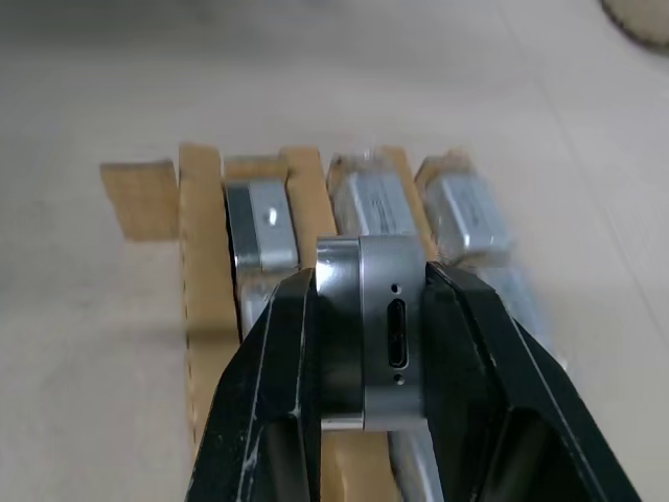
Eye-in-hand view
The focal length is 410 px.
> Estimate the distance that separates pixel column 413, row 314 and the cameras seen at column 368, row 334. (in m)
0.010 m
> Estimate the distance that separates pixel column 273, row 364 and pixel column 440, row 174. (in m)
0.149 m
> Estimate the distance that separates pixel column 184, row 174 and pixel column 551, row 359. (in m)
0.148 m
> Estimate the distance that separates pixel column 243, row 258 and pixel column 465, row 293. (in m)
0.096 m
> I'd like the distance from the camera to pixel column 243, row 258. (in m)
0.152 m
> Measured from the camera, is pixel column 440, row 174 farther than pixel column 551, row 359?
yes
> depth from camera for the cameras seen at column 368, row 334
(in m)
0.083 m
